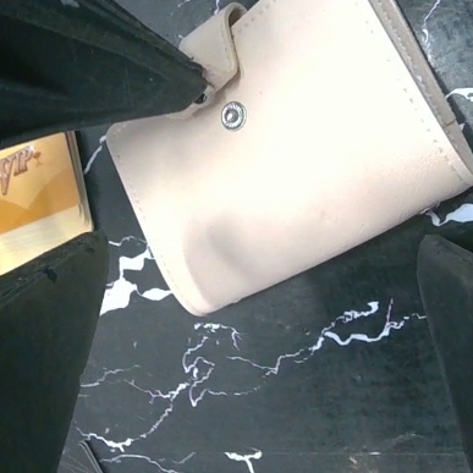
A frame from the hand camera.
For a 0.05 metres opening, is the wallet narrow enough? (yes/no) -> No.
